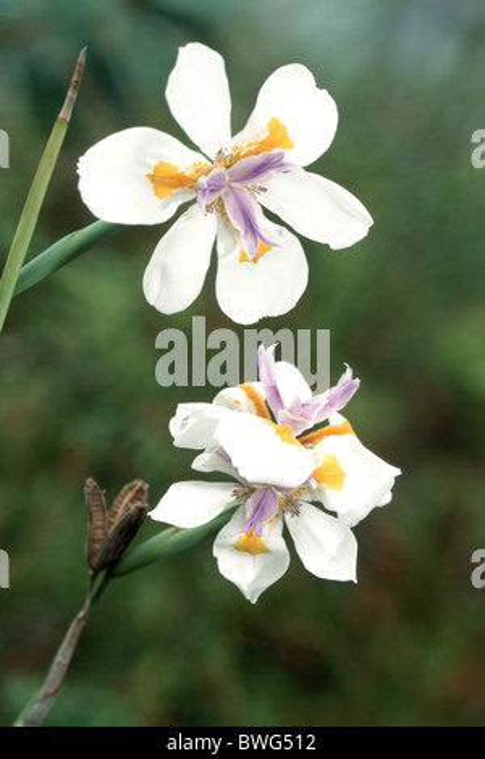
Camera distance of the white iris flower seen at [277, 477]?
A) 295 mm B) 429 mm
B)

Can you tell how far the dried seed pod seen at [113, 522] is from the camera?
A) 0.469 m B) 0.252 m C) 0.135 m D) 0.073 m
A)

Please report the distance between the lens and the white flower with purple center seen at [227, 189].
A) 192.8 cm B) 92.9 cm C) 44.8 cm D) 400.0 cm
C)

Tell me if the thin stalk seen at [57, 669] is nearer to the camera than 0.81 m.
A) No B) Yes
B)

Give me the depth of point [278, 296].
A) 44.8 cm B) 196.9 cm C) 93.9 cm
A)

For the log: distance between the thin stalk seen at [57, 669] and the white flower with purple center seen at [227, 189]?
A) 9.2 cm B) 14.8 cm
B)

